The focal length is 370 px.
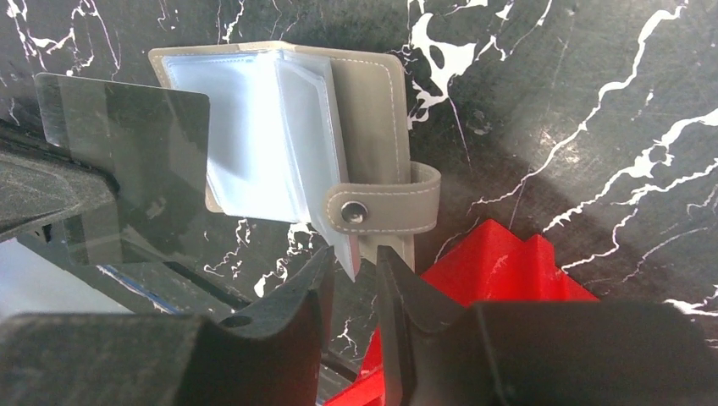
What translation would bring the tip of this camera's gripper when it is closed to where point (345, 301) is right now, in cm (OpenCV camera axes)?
(-0.8, 4.9, 11.3)

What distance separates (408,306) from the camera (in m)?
0.084

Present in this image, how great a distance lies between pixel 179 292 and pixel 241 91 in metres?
0.246

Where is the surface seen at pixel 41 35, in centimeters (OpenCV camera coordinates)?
(-19.6, -10.5, 22.4)

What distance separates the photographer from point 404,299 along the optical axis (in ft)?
0.291

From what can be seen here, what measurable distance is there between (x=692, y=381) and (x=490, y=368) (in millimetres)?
19

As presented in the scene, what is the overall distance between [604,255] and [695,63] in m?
0.088

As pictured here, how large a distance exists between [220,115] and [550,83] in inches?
6.15

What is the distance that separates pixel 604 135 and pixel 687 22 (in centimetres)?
4.2

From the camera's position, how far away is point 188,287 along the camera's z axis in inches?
13.32

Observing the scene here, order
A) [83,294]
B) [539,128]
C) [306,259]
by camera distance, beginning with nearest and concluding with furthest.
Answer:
[306,259] < [539,128] < [83,294]

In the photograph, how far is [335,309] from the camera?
272mm

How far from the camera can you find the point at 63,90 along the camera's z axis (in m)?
0.127

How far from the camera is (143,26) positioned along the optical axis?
19.4 cm

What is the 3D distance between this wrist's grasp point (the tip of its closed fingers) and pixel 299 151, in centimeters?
6.3

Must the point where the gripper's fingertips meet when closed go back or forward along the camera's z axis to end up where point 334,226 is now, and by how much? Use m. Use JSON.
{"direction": "back", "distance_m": 0.018}

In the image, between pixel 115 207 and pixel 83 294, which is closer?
pixel 115 207

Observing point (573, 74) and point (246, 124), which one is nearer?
point (573, 74)

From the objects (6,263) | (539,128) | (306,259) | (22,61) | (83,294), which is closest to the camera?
(306,259)

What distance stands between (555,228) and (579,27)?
3.49 inches

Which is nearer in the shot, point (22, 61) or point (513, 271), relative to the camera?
point (513, 271)

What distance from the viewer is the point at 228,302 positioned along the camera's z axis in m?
0.328

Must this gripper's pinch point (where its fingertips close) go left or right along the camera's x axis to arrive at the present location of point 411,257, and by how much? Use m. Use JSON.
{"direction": "right", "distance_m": 0.023}

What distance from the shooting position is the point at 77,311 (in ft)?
1.558

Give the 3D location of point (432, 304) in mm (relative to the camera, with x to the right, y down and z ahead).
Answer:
(17, 23, 84)

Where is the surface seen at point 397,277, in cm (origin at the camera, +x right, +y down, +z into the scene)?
(1.1, 2.0, 10.6)

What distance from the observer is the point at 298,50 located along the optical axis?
148mm
